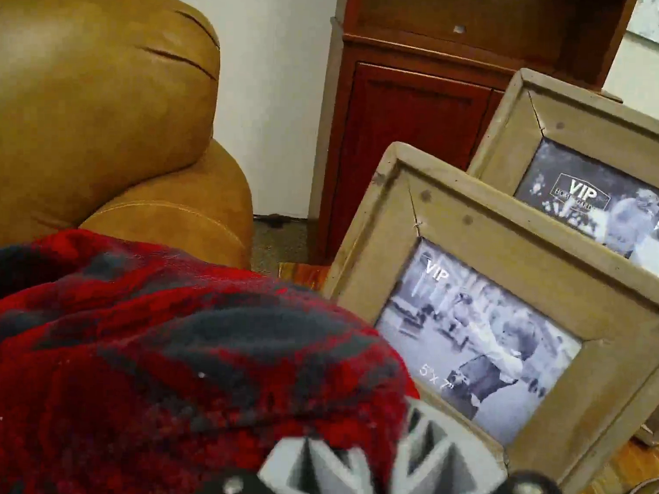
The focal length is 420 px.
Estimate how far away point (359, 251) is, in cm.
41.6
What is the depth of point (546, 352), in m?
0.333
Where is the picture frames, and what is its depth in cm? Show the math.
Position in the image: (522, 320)
Opposite edges: (346, 235), (651, 411)
Apparent size = √((651 - 346)² + (411 - 235)²) = 352 px
True size ≈ 29.8 cm
Depth = focal length · true size / apparent size = 420 · 29.8 / 352 = 35.6 cm
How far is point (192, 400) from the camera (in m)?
0.100
